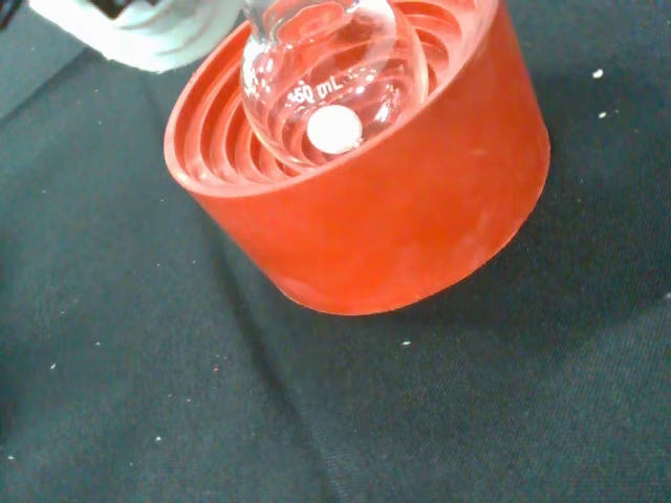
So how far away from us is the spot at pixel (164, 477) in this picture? It's 16.5 cm away.
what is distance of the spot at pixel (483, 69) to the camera About 13.7 cm.
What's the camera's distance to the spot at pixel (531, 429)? Somewhere near 12.9 cm.
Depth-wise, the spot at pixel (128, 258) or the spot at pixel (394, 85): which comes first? The spot at pixel (394, 85) is nearer the lens.
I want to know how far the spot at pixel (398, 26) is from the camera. The camera is 16.0 cm from the spot at pixel (398, 26).
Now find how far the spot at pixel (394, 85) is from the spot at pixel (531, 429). About 8.6 cm, straight-line.
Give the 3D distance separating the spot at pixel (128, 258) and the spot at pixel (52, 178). roughly 10.3 cm
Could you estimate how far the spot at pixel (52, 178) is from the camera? About 31.2 cm.
